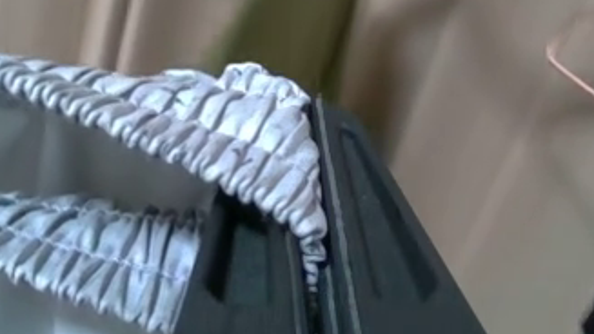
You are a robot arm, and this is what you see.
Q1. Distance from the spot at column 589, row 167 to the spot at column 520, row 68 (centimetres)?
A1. Roughly 12.7cm

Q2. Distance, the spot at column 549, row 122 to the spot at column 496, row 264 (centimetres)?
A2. Roughly 17.5cm

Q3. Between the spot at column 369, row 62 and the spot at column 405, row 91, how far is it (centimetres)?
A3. Roughly 5.1cm

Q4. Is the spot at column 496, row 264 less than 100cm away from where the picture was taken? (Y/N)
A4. Y

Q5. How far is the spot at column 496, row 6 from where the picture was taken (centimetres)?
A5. Roughly 58.9cm

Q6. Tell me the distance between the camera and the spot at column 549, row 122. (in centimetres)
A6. Roughly 61.6cm

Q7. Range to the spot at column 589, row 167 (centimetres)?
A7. Roughly 62.4cm

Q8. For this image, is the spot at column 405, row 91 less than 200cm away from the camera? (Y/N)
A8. Y

